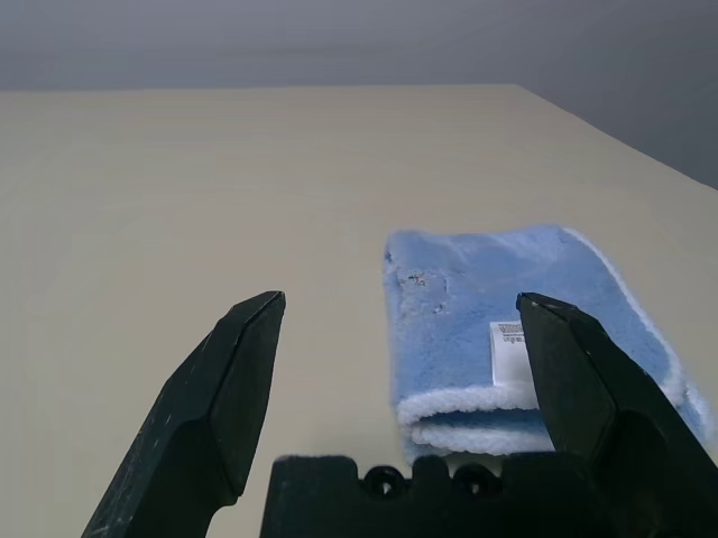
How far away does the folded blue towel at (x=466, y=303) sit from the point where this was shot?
19.8cm, roughly.
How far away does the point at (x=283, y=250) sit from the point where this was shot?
32.9cm, roughly.
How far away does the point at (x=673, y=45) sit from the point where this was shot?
88.6cm, roughly.
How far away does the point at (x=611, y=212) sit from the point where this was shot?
38.0cm, roughly.
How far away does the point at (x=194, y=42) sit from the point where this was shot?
82.3cm, roughly.
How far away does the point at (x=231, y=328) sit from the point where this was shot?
9.8cm, roughly.
